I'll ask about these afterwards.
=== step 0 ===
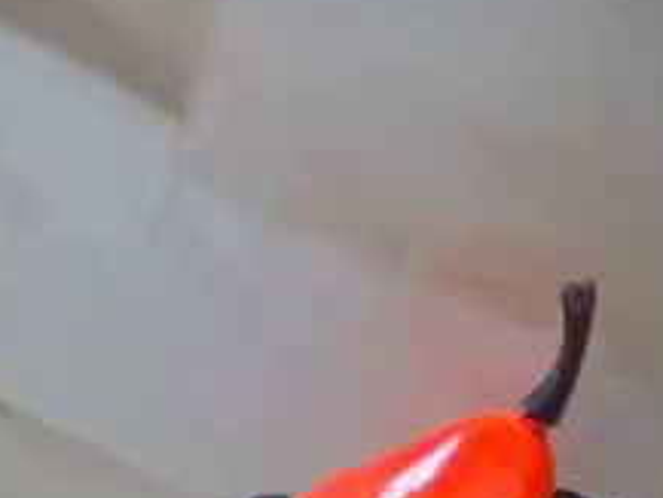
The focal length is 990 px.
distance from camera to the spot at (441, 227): 11 cm.
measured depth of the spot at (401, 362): 12 cm.
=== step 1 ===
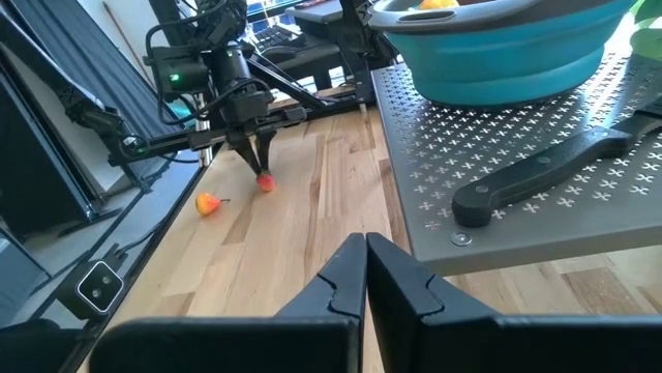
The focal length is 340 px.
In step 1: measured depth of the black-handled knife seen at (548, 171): 16 cm.
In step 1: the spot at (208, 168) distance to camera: 62 cm.
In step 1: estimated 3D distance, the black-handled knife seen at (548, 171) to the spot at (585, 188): 2 cm.
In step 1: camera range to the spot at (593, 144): 17 cm.
